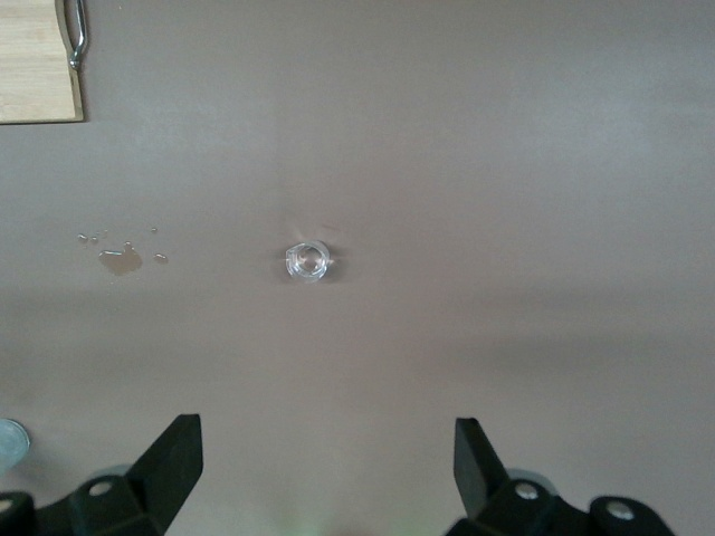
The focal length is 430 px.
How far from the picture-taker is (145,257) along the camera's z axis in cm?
58.6

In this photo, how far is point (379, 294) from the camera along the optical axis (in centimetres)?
58.7

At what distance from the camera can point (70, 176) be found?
0.567m

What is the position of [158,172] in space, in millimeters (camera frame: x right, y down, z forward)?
(-265, -128, 563)

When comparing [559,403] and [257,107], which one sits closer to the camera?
[257,107]

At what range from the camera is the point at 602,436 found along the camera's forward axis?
24.44 inches

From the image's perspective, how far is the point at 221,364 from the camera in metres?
0.613

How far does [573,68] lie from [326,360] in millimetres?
493

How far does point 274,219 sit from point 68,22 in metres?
0.343

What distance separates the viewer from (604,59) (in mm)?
525

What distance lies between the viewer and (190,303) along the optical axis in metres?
0.596

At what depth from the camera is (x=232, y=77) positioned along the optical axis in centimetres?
53.9

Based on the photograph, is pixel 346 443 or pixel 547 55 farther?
pixel 346 443

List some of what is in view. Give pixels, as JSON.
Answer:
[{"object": "glass", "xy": [307, 260]}]

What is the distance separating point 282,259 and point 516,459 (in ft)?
1.468

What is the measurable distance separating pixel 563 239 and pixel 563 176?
81mm

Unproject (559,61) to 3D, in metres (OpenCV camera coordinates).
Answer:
(0.244, -0.256, 0.526)

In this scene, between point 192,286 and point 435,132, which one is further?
point 192,286
